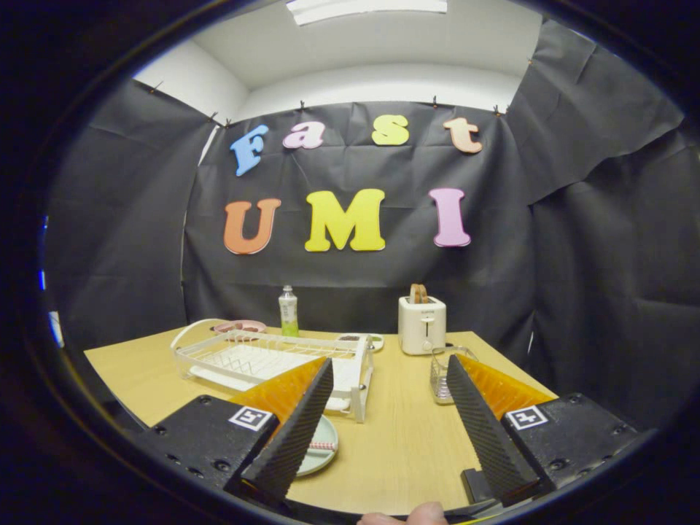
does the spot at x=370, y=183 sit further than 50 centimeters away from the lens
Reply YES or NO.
YES

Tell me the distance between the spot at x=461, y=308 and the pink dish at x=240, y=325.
93.2 centimeters

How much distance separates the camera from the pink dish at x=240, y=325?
84.6 centimeters

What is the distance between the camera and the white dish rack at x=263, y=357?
54.4 centimeters

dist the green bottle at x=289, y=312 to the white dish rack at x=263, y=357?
22.8 centimeters

